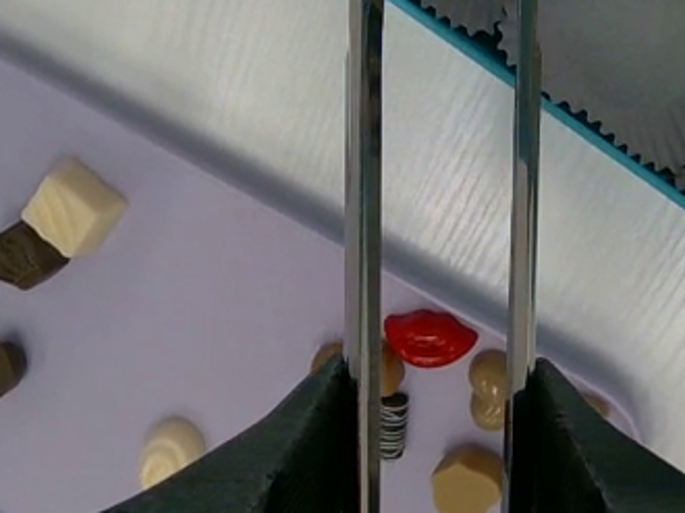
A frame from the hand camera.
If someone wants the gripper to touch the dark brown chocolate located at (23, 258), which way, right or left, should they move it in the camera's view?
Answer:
left
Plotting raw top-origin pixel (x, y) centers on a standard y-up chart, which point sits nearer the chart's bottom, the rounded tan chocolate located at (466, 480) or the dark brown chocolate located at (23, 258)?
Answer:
the dark brown chocolate
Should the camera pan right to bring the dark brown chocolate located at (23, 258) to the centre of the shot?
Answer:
no
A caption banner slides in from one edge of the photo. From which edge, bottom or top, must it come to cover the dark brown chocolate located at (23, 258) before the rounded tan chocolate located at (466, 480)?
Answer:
top
